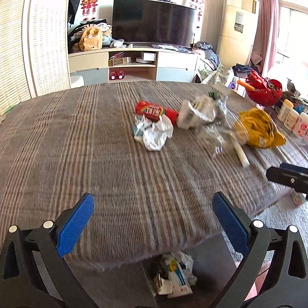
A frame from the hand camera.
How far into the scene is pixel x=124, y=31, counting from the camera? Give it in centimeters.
Roughly 123.5 centimeters.
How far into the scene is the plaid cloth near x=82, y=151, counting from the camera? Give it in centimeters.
Roughly 22.6 centimeters.
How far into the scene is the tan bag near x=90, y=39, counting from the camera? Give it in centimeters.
Roughly 100.0 centimeters.
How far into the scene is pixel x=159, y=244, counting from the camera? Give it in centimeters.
Roughly 14.0 centimeters.
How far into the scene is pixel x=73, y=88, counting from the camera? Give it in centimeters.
Roughly 44.2 centimeters.
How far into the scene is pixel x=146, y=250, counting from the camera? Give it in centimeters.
Roughly 13.6 centimeters.
